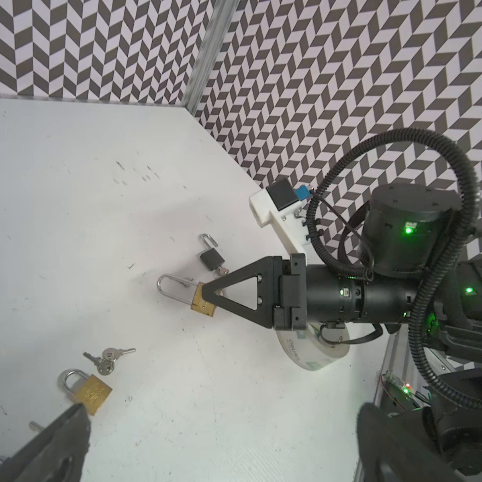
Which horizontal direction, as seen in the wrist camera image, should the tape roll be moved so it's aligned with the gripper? Left.
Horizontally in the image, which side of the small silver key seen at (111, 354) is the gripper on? Right.
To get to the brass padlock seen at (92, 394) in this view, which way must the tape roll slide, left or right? Left.
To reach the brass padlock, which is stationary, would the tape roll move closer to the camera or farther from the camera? Closer.
